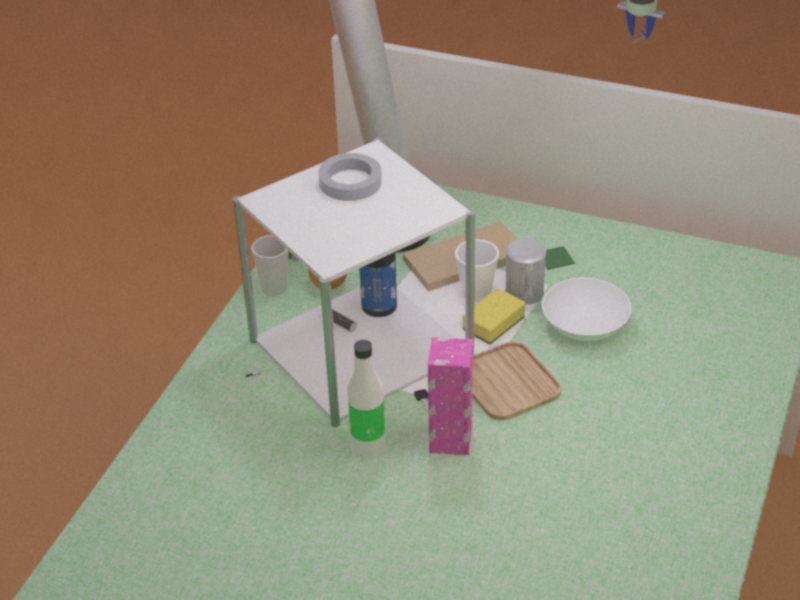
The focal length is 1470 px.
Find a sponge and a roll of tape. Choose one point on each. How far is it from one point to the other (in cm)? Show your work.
Sponge: at (496, 315), depth ≈ 271.6 cm
Roll of tape: at (350, 189), depth ≈ 249.7 cm
Gap in the image plane ≈ 34.0 cm
Depth gap = 271.6 - 249.7 = 21.9 cm
Straight-line distance = √(gap in the image plane² + depth gap²) = √(34.0² + 21.9²) = 40.4 cm
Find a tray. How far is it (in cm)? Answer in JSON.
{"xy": [511, 381], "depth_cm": 262.9}
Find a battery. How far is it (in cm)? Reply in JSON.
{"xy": [343, 321], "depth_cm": 272.8}
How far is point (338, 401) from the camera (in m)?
2.525
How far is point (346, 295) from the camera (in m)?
2.815
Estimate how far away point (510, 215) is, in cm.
301.2
